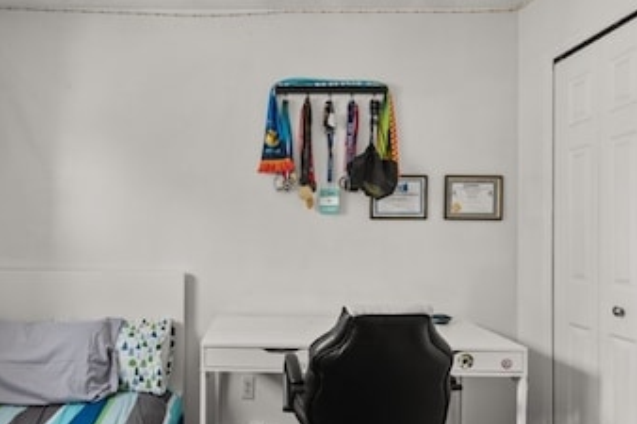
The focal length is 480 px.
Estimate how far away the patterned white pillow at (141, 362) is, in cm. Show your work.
Edge pixels: (145, 319), (145, 393)
Physical span ≈ 36.2 cm
Apparent span = 393 - 319 = 74 px
Distance from the camera = focal length * physical span / apparent span = 480 * 36.2 / 74 = 234.8 cm
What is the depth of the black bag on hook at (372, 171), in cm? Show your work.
Edge pixels: (372, 144), (372, 199)
Physical span ≈ 30.6 cm
Apparent span = 199 - 144 = 55 px
Distance from the camera = focal length * physical span / apparent span = 480 * 30.6 / 55 = 267.1 cm
